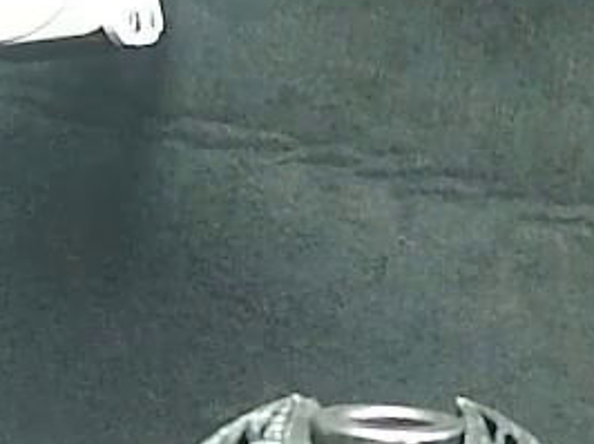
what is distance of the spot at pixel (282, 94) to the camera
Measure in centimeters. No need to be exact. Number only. 34
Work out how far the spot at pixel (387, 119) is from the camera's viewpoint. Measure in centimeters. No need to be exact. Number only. 34
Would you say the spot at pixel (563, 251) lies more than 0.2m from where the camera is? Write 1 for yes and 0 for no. 1
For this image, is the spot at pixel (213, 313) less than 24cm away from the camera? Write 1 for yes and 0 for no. 0
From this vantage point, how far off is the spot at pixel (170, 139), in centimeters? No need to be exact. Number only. 34
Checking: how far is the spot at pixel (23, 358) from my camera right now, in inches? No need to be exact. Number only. 12
